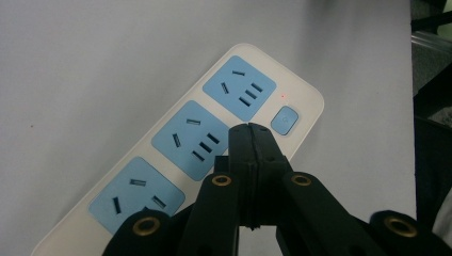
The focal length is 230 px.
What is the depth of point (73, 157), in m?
0.14
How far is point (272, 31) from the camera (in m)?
0.19
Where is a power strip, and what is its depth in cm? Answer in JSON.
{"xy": [248, 91], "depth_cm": 13.8}
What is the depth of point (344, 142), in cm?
16.5
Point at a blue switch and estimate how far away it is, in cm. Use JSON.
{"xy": [286, 117], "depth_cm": 13.5}
